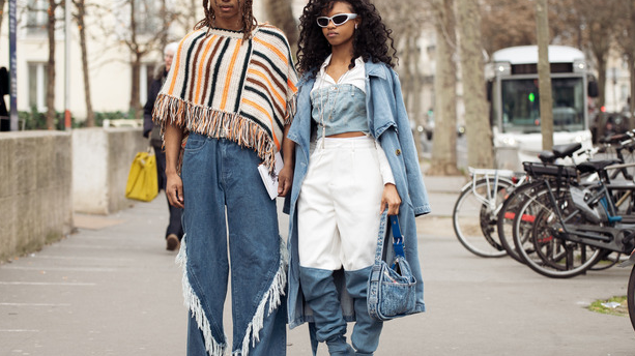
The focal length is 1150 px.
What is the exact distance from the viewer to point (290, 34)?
49371mm

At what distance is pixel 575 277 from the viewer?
9.70 metres

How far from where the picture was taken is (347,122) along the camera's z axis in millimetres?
5331

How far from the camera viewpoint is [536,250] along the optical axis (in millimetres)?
9500

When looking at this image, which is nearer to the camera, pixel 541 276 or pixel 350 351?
pixel 350 351

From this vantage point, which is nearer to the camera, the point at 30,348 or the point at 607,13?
the point at 30,348

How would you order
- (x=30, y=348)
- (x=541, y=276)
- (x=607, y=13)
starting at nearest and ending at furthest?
(x=30, y=348) → (x=541, y=276) → (x=607, y=13)

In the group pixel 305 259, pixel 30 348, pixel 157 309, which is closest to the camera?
pixel 305 259

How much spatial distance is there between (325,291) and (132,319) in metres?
2.57

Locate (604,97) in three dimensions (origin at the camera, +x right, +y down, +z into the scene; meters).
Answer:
(12.28, -3.44, 49.29)

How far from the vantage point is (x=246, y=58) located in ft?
17.8

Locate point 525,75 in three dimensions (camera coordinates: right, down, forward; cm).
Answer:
(426, -211, 2358)

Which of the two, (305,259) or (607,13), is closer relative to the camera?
(305,259)

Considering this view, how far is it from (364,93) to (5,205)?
17.4 ft

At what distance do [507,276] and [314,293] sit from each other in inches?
190

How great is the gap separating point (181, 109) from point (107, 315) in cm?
266

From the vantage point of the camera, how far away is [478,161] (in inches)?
756

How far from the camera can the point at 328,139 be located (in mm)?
5359

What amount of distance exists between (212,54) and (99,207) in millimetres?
10011

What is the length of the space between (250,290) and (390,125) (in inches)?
40.1

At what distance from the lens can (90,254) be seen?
10999 millimetres

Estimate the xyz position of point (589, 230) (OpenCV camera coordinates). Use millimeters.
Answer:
(2165, 416, 9156)

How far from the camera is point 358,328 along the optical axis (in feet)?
17.3
